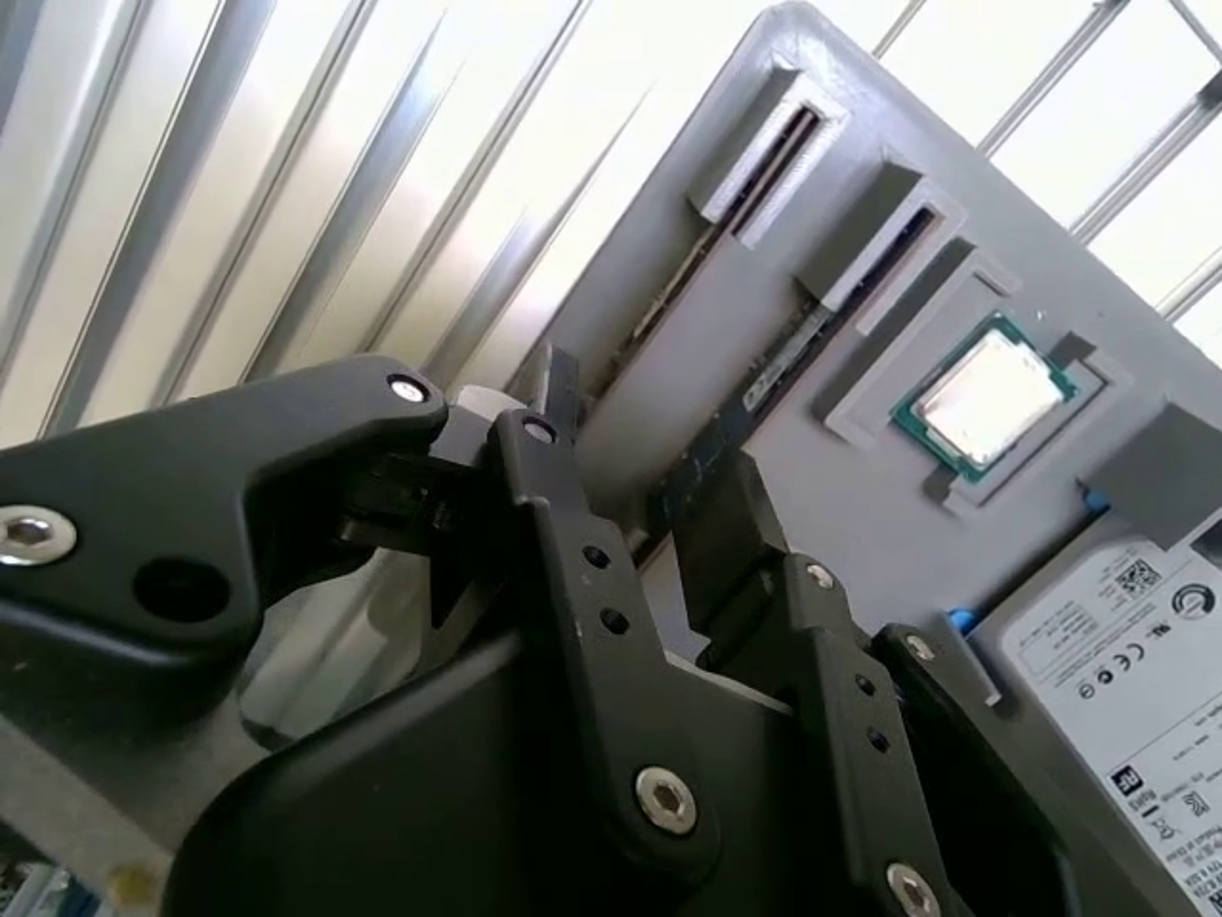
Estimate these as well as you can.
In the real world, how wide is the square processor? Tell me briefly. Around 36 millimeters across.
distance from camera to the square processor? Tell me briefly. Depth: 200 millimeters.
